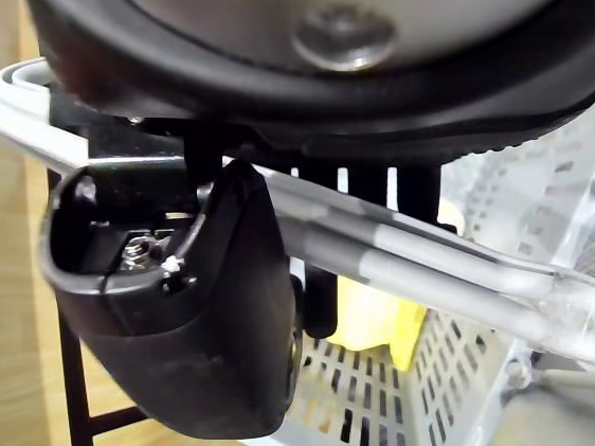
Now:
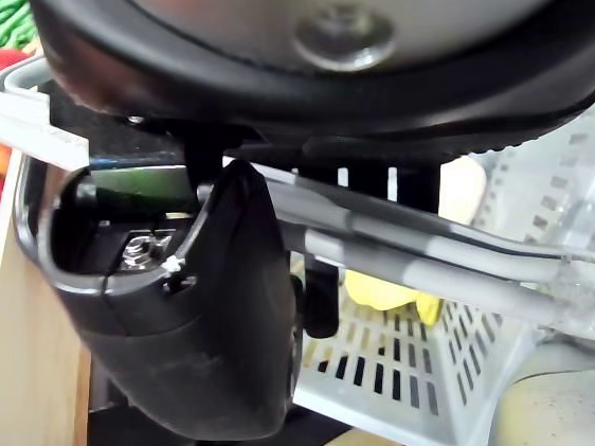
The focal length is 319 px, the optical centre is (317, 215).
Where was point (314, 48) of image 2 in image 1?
on the gripper
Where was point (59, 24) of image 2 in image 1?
on the gripper
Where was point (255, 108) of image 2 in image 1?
on the gripper
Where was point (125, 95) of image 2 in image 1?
on the gripper
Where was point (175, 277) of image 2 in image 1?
on the gripper
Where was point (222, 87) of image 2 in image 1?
on the gripper
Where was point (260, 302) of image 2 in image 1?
on the gripper
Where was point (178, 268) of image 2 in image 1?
on the gripper
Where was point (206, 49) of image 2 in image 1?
on the gripper
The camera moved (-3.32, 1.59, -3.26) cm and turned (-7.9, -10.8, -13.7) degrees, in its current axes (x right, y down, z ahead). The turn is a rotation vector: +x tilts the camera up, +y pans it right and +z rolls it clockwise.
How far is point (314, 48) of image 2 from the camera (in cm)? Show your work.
Match in image 1: it moves with the camera, so can't triangulate
Depth: about 4.6 cm
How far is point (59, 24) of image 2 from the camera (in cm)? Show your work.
Match in image 1: it moves with the camera, so can't triangulate
Depth: about 4.4 cm
